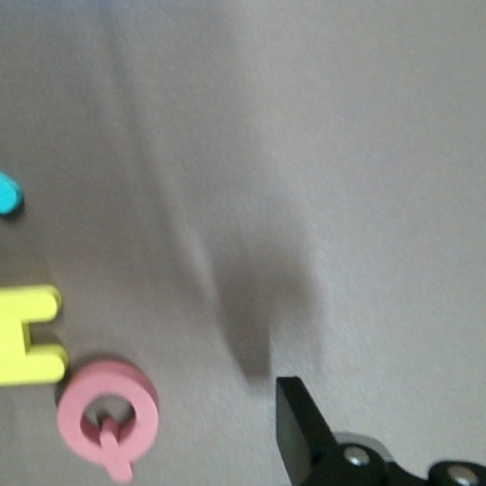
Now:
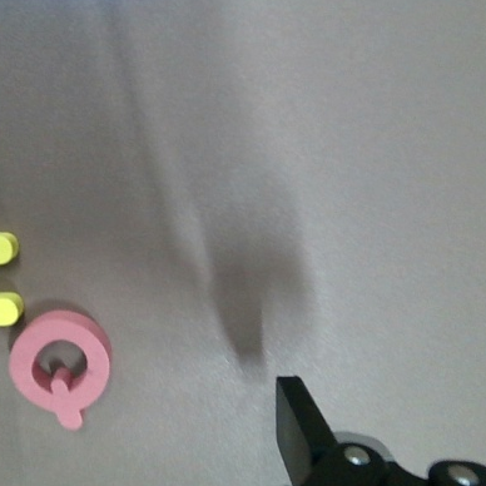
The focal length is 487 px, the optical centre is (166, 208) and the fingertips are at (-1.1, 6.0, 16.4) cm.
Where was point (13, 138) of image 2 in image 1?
[48, 191]
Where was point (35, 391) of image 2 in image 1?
[84, 445]
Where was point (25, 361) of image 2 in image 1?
[73, 416]
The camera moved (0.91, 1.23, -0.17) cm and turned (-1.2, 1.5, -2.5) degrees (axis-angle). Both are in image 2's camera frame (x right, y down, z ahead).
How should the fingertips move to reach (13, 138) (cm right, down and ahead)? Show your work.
Same point in image 1: (48, 191)
Lens distortion: small
With the camera's turn undone = (48, 191) rotated by (1.2, -1.5, 2.5) degrees = (35, 175)
Parallax in y = 175 - 138 = 37 px
Pixels from centre = 175 - 208 = -33 px
Depth = (focal length · move down - pixels from centre · move ahead) / parallax = (487 · 1.23 - (-33) · (-0.17)) / 37 = (599.01 - 5.61) / 37 = 593.4 / 37 = 16.0 cm
Right of the camera = (x - centre x) · depth / focal length = (13 - 166) · 16.0 / 487 = -5.0 cm
Down from the camera = (y - centre y) · depth / focal length = (138 - 208) · 16.0 / 487 = -2.3 cm
Offset = (right, down, depth) - fingertips = (-5.0, -2.3, 16.0) - (-1.1, 6.0, 16.4) = (-3.9, -8.3, -0.4) cm
Between the fingers? no
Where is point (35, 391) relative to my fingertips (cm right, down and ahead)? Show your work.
Same point in image 1: (84, 445)
Lens distortion: small
With the camera's turn undone = (84, 445) rotated by (1.2, -1.5, 2.5) degrees = (62, 430)
Parallax in y = 430 - 391 = 39 px
Pixels from centre = 430 - 208 = 222 px
Depth = (focal length · move down - pixels from centre · move ahead) / parallax = (487 · 1.23 - 222 · (-0.17)) / 39 = (599.01 - (-37.74)) / 39 = 636.75 / 39 = 16.3 cm
Right of the camera = (x - centre x) · depth / focal length = (35 - 166) · 16.3 / 487 = -4.4 cm
Down from the camera = (y - centre y) · depth / focal length = (391 - 208) · 16.3 / 487 = 6.1 cm
Offset = (right, down, depth) - fingertips = (-4.4, 6.1, 16.3) - (-1.1, 6.0, 16.4) = (-3.3, 0.1, -0.1) cm
Between the fingers? maybe
